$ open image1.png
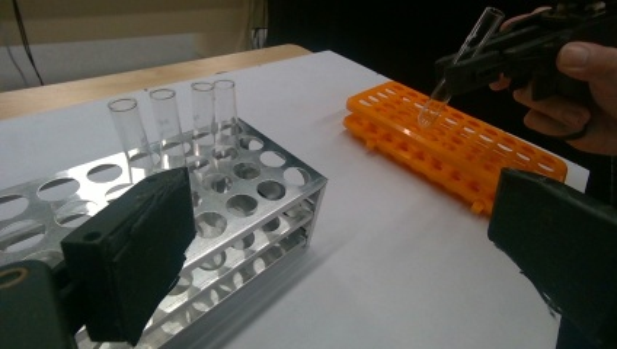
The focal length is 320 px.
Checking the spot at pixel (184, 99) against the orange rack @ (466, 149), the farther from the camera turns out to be the spot at pixel (184, 99).
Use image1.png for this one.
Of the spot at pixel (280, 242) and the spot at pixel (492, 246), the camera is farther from the spot at pixel (492, 246).
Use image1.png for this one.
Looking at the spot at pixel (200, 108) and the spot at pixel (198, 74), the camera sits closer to the spot at pixel (200, 108).
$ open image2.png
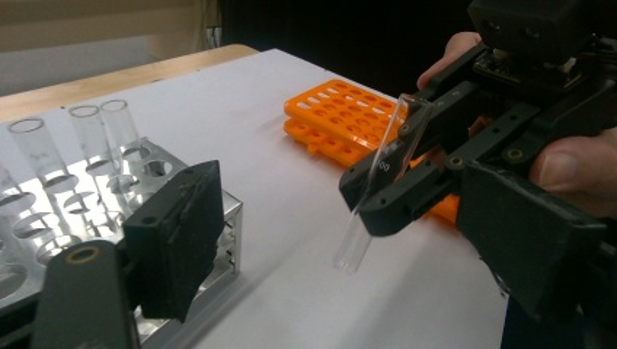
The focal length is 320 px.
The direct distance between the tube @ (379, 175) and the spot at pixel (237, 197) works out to 7.6 in.
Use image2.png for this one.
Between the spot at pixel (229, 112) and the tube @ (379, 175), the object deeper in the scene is the spot at pixel (229, 112).
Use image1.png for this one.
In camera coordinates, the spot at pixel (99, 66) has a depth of 70.4 in.
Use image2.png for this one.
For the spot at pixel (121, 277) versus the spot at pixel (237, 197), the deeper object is the spot at pixel (237, 197).
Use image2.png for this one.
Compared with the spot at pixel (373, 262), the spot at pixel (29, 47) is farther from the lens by 37.6 in.
